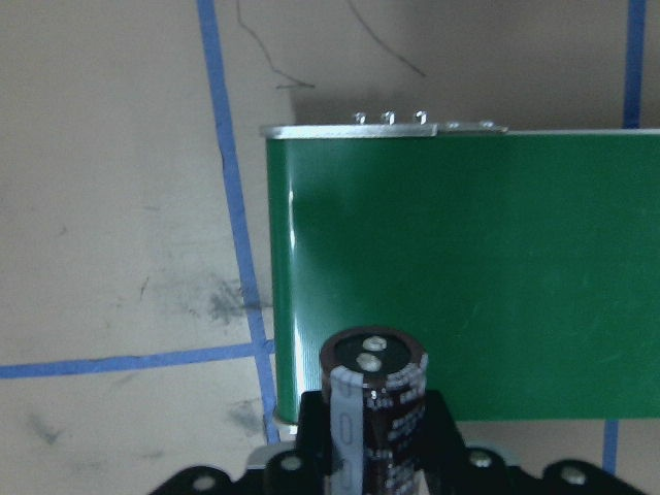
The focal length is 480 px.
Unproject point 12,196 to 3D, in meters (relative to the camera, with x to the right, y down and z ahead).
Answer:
(-0.199, -0.031, 0.295)

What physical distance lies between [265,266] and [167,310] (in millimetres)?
73

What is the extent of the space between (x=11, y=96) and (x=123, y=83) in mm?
67

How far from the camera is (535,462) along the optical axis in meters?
0.347

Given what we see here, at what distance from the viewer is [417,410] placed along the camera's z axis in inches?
5.39

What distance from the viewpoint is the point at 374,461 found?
137 mm

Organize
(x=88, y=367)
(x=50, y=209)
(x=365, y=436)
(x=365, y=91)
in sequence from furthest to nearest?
(x=88, y=367)
(x=50, y=209)
(x=365, y=91)
(x=365, y=436)

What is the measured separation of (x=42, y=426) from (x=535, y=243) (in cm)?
35.0

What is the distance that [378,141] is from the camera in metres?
0.217

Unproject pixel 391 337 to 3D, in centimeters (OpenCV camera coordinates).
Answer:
(1.8, 2.9, 15.3)

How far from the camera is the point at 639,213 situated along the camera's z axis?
0.753 ft

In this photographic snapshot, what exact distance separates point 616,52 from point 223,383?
31.9 centimetres

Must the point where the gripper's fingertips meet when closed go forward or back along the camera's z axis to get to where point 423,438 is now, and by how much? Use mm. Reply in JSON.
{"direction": "back", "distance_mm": 19}

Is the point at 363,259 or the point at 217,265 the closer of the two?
the point at 363,259

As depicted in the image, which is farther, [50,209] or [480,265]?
[50,209]

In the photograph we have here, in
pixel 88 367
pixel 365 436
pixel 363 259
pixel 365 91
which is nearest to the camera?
pixel 365 436

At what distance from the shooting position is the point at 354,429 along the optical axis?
0.136 metres

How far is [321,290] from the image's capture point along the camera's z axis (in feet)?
0.777

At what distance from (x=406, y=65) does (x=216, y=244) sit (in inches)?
6.22

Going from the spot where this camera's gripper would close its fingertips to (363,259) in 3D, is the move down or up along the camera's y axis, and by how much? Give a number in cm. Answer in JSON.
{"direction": "up", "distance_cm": 5.2}

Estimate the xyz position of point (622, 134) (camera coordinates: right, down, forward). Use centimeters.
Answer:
(13.2, -5.2, 21.9)

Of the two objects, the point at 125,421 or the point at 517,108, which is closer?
the point at 517,108

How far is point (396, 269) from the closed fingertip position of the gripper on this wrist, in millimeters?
90

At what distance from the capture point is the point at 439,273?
235 millimetres

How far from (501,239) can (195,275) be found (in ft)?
0.619

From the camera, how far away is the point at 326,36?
0.269 metres

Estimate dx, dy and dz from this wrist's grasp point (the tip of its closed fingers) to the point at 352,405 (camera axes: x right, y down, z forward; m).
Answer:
(-0.007, -0.014, -0.027)
